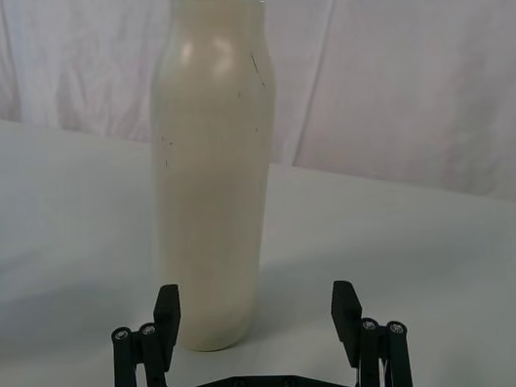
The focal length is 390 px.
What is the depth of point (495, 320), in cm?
27.7
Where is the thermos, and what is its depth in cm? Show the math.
Location: (211, 174)
Endpoints: (151, 146), (271, 146)
Apparent span = 271 - 151 = 120 px
Physical span: about 6.0 cm
Depth = focal length * physical span / apparent span = 390 * 6.0 / 120 = 19.5 cm
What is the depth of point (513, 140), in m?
0.499
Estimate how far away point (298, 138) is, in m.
0.569
